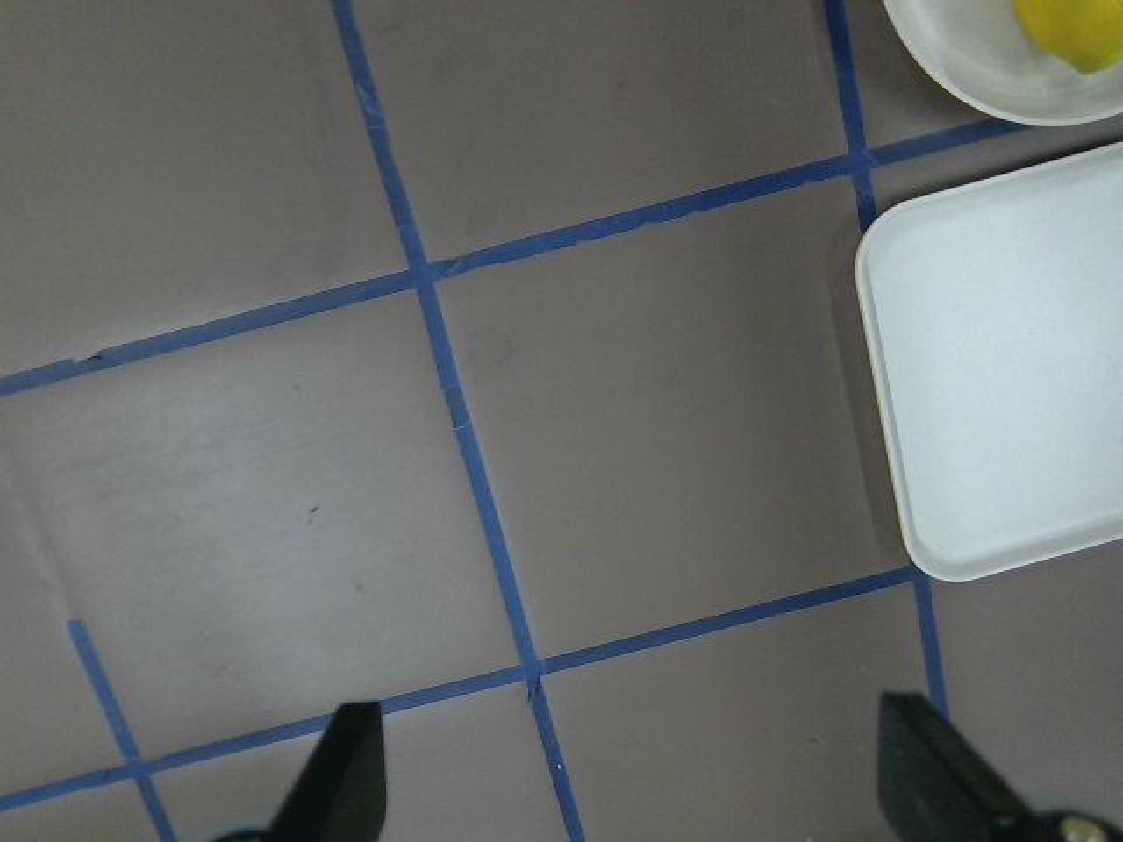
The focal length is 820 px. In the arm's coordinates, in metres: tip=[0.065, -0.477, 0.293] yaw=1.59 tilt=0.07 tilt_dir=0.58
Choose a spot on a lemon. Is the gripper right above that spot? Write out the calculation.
Lemon: pixel (1078, 30)
Spot straight below the gripper: (567, 433)
Error right in the image ~ 0.245 m
Error up in the image ~ 0.195 m
Image right, in the arm's axes = (cos(yaw), sin(yaw)) = (cos(1.59), sin(1.59)) = (-0.019, 1.000)
Image up, in the arm's axes = (-sin(yaw), cos(yaw)) = (-1.000, -0.019)
Move = error right * image right + error up * image up = 0.245 * (-0.019, 1.000) + 0.195 * (-1.000, -0.019) = (-0.200, 0.241) m
New position = tip + move = (0.065, -0.477) + (-0.200, 0.241) = (-0.135, -0.236) m
Length of the move = sqrt((-0.200)**2 + 0.241**2) = 0.313 m
Lined up (within 0.02 m)? 0.313 >= 0.02, so no
